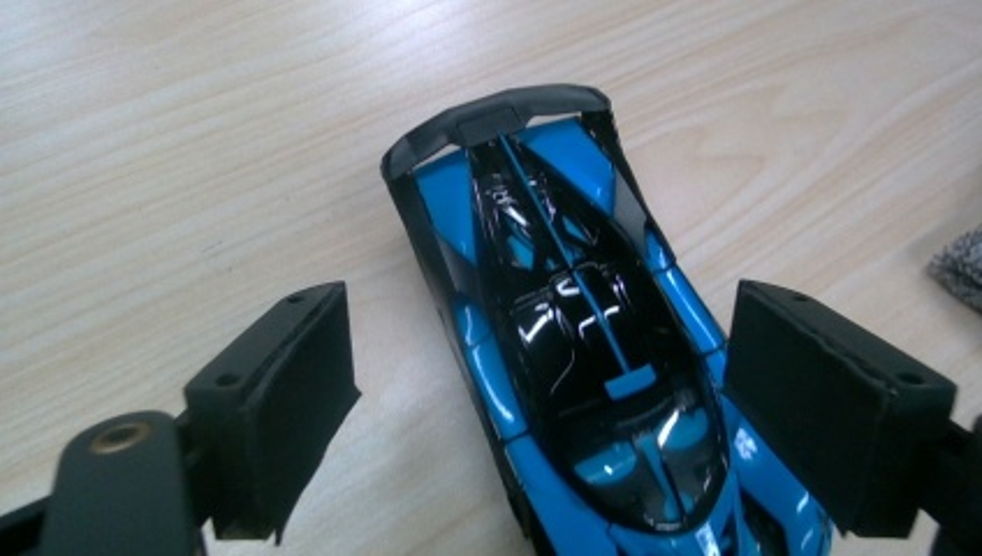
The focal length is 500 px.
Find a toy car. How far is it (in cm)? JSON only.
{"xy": [642, 473], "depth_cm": 11.2}
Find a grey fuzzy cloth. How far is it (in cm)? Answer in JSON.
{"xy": [955, 265], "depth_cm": 15.1}
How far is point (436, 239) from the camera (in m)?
0.132
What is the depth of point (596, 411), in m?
0.115
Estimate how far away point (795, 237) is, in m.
0.165
